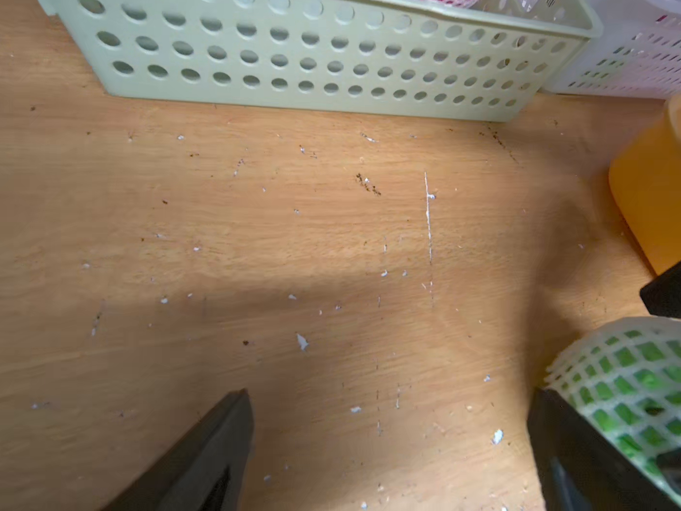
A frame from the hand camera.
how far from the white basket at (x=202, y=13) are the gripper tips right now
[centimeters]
About 16.7cm straight-line.
